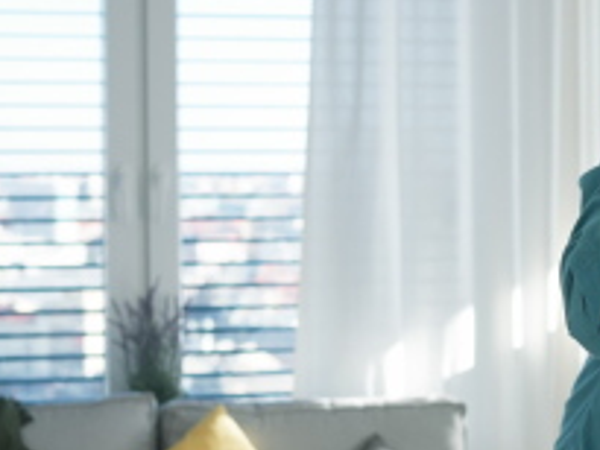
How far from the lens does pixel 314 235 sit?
4.27 m

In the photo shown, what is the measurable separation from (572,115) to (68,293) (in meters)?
1.39

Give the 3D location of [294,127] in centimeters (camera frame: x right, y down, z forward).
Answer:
(-1, -25, 435)

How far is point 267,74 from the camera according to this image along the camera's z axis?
4.35 m

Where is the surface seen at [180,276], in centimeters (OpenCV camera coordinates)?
(-30, 13, 432)

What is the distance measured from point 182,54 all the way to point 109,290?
63 cm

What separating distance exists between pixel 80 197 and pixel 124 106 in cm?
25

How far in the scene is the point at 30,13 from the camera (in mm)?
4230

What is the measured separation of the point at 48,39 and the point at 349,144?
0.78 m

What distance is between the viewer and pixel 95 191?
4285 millimetres

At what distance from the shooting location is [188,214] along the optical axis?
4.33 meters

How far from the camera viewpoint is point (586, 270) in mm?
1309

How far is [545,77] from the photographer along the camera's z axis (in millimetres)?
4399

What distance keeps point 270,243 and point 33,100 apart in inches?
26.9

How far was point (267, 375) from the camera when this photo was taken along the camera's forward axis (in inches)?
171

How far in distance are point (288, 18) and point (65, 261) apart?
2.74 ft

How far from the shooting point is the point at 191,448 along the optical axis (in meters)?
3.69

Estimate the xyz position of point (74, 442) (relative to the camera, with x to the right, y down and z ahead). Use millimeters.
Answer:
(-496, 483, 3767)
